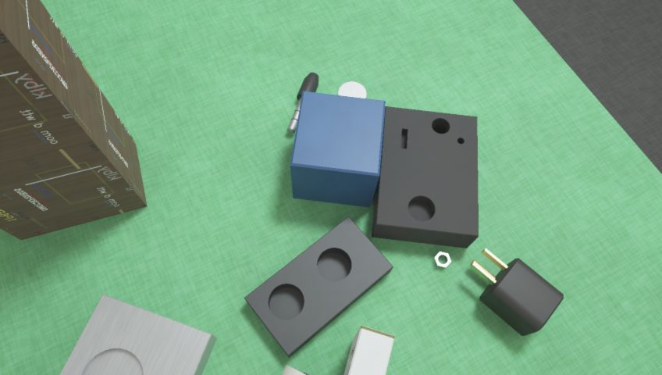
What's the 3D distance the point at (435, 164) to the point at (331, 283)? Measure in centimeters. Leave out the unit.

10.6

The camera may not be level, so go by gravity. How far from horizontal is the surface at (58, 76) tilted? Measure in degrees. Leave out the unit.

90

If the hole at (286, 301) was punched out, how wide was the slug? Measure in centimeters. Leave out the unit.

2.2

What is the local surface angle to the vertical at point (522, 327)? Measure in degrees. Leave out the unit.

0

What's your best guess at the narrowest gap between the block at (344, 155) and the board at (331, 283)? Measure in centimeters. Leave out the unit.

1.3

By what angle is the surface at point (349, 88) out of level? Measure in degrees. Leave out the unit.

0

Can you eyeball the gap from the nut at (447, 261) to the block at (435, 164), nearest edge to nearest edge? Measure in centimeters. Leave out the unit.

0.6

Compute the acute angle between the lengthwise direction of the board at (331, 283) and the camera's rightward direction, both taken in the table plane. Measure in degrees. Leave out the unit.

40

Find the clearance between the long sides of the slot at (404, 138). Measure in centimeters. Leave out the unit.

0.4

